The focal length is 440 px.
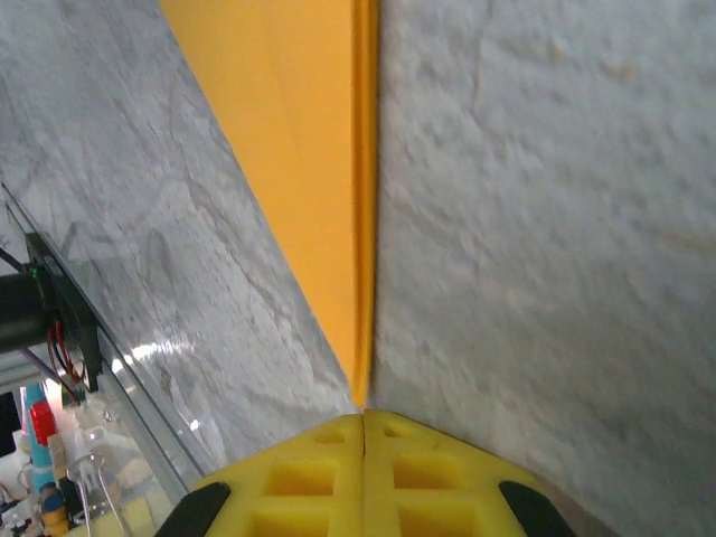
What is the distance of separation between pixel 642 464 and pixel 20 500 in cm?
135.6

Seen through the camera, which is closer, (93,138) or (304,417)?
(304,417)

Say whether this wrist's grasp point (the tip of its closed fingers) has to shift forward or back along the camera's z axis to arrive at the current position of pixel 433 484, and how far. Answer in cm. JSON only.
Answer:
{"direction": "back", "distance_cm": 2.1}

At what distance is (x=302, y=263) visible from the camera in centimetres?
10.0

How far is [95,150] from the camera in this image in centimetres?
21.4

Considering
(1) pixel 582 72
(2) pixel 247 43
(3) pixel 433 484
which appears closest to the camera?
(1) pixel 582 72

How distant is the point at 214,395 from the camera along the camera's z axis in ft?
0.54

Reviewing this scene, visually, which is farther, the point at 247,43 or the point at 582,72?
the point at 247,43

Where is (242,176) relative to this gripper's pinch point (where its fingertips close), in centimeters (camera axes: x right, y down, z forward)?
(-3.2, -6.0, 2.2)

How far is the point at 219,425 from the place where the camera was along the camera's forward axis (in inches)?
6.52

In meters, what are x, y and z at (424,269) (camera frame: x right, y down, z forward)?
(0.011, 0.000, 0.077)

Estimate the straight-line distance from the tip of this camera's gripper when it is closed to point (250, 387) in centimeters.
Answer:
5.8

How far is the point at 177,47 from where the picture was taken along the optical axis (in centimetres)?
12.8

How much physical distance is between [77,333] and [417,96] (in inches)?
13.11

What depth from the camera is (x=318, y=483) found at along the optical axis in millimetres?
72

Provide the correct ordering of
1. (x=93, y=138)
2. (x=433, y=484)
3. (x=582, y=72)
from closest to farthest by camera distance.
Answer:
(x=582, y=72) → (x=433, y=484) → (x=93, y=138)

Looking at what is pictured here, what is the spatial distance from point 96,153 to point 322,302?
18.0 cm

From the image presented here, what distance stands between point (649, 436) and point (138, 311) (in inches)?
8.58

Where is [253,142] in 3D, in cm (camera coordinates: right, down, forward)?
(-2.6, -3.1, 10.6)

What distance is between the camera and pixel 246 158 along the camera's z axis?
0.11 meters

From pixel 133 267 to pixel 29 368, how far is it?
566 millimetres

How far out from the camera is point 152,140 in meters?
0.16

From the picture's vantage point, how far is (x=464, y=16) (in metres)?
0.06

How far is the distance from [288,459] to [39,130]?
1.143 feet

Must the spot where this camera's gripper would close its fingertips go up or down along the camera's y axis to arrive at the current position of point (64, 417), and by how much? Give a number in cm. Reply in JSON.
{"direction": "down", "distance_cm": 16.2}

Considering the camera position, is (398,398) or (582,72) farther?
(398,398)

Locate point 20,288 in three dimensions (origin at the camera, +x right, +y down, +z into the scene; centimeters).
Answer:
(-26.8, 1.5, 34.2)
